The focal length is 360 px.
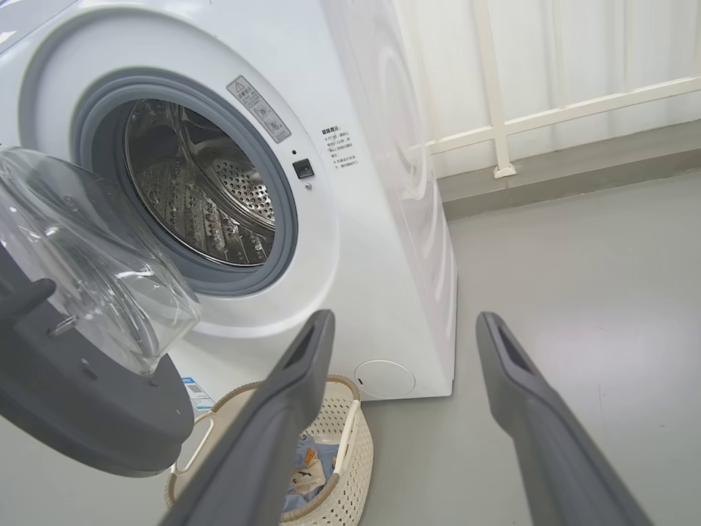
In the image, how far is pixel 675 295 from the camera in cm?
58.9

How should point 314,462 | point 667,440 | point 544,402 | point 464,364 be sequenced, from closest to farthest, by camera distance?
point 544,402 → point 667,440 → point 314,462 → point 464,364

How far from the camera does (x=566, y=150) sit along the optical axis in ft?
3.67

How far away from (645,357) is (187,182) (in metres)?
0.85

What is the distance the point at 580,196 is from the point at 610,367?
0.65 meters

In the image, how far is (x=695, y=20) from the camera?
788 millimetres

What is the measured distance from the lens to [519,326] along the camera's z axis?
0.68m

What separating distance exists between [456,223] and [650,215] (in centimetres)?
52.0

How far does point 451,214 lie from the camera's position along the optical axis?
114.9cm

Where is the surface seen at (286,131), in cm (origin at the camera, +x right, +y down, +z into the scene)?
(-7.1, -14.8, 41.2)

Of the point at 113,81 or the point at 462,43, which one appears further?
the point at 462,43

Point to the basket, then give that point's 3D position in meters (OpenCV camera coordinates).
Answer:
(351, 437), at (0.001, 0.225, 0.465)

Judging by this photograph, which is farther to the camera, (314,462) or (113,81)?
(314,462)

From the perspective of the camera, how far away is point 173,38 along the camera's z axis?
1.257ft

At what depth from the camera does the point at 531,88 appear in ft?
3.28

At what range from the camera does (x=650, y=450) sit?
0.42 m

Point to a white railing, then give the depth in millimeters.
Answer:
(585, 108), 968 millimeters

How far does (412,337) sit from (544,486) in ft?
1.55

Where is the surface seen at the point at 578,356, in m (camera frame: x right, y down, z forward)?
(0.389, 0.160, 0.572)
